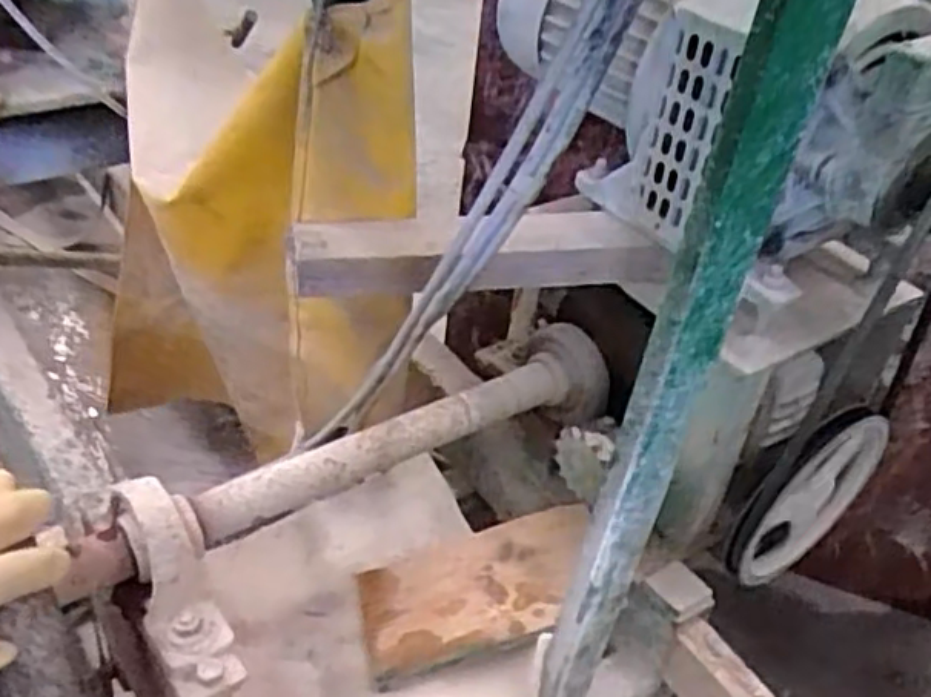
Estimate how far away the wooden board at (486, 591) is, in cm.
88.5
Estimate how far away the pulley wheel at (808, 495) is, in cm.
89.6
